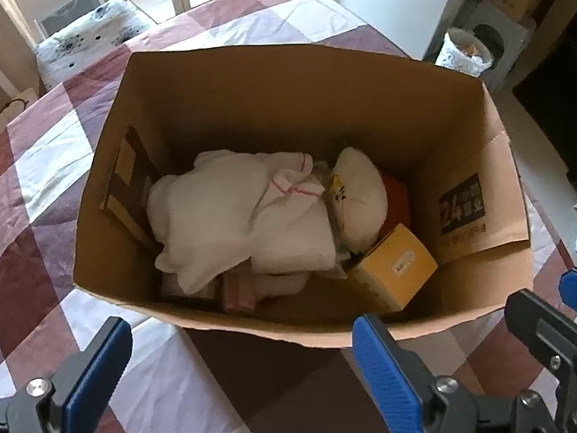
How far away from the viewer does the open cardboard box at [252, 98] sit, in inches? 7.9
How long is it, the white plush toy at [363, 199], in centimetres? 7.3
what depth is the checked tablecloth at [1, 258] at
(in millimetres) 310
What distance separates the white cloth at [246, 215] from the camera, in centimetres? 20.4
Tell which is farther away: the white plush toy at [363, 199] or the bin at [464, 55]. bin
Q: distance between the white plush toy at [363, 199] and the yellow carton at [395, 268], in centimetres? 5.2
